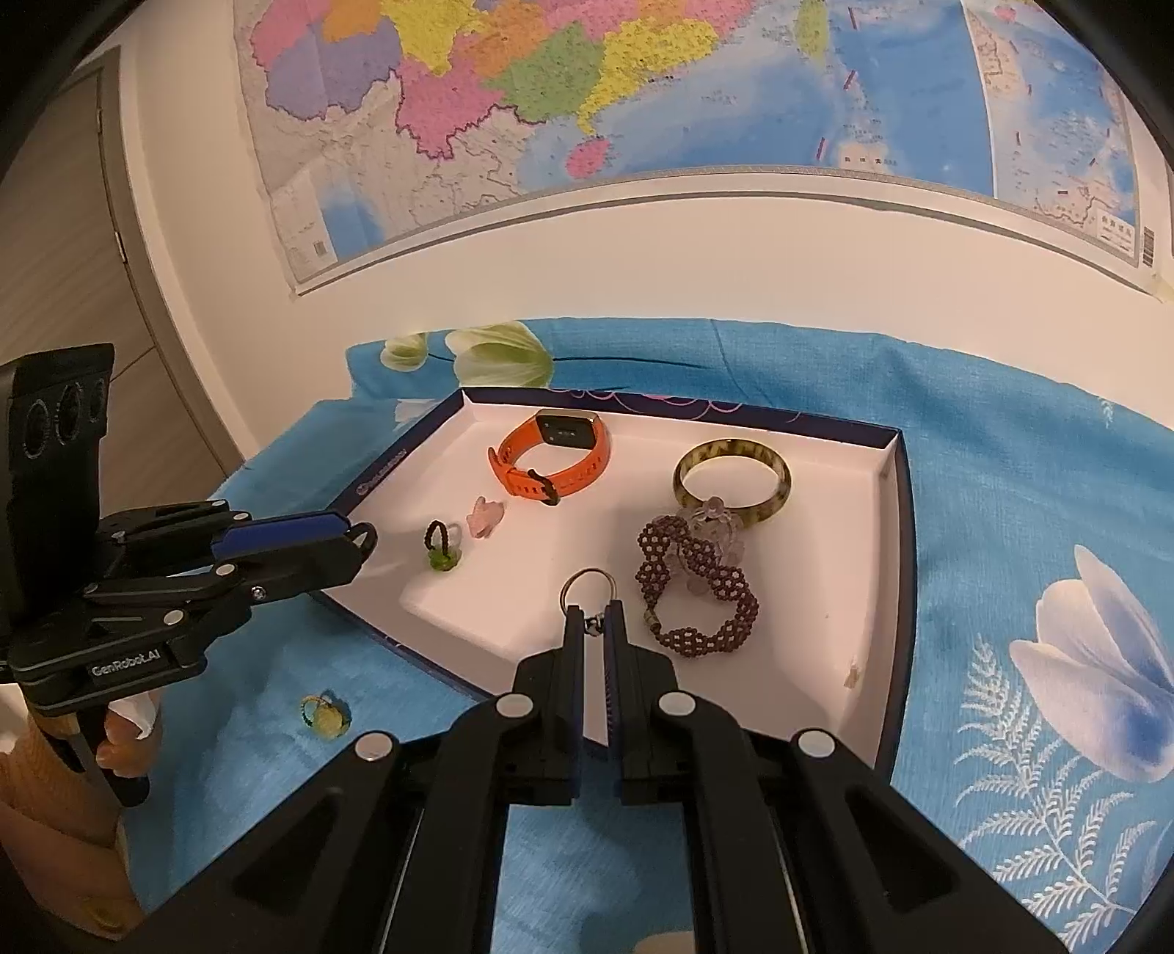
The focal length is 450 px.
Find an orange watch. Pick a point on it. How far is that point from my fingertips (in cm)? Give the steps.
Where the fingertips would meet: pixel (594, 631), depth ~ 12.9 cm
Orange watch: pixel (564, 428), depth ~ 27.3 cm
Ahead = object depth - fingertip depth = 27.3 - 12.9 = 14.4 cm
Right of the fingertips ~ -1.7 cm
Down from the fingertips ~ -8.5 cm
Total distance = sqrt(ahead**2 + right**2 + down**2) = sqrt(14.4**2 + (-1.7)**2 + (-8.5)**2) = 16.8 cm
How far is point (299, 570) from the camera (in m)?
0.13
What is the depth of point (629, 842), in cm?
11.7
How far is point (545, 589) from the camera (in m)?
0.20
